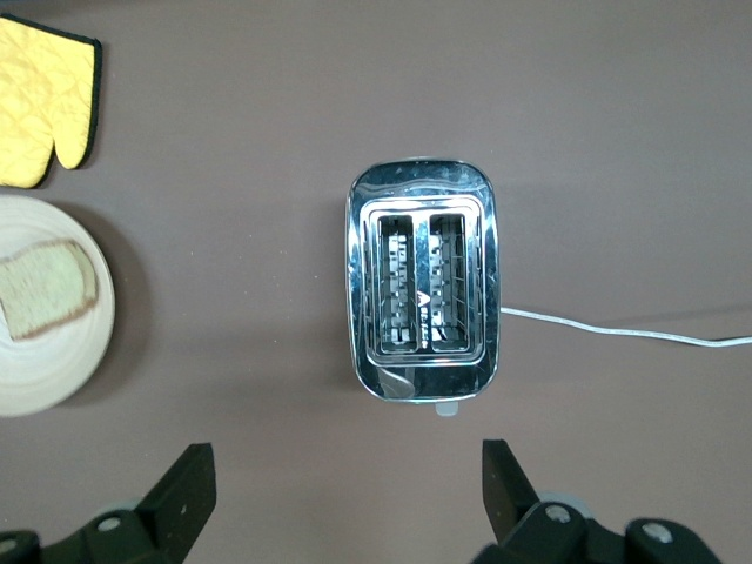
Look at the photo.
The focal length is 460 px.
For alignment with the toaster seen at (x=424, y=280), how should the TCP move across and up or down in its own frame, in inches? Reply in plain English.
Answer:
The in-plane displacement from the gripper axis to the toaster seen at (x=424, y=280) amounts to 2.4 inches to the right and 1.1 inches up.
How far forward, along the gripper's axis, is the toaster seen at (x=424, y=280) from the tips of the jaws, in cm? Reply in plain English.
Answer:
Depth-wise, along the approach, the toaster seen at (x=424, y=280) lies in front of the fingers by 30.4 centimeters.
